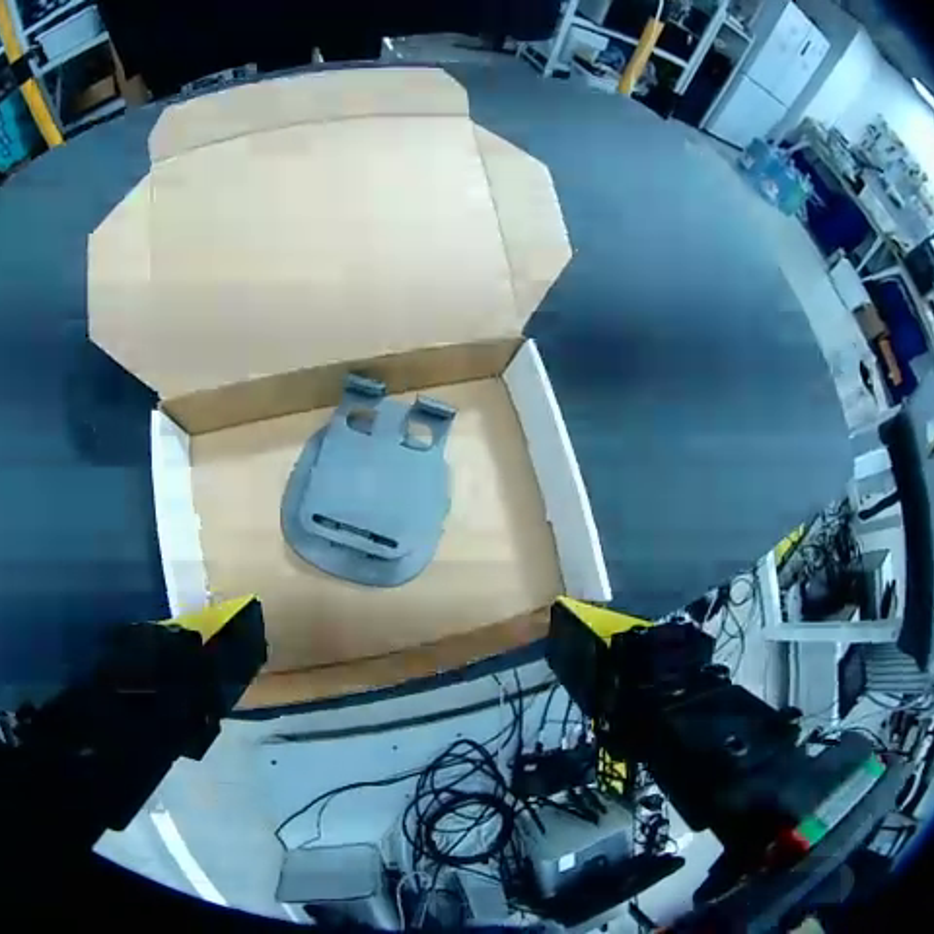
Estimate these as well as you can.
3D distance between the stand near x=366, y=506 and the lid near x=329, y=236 (cm): 14
the stand near x=366, y=506 width across (cm): 8
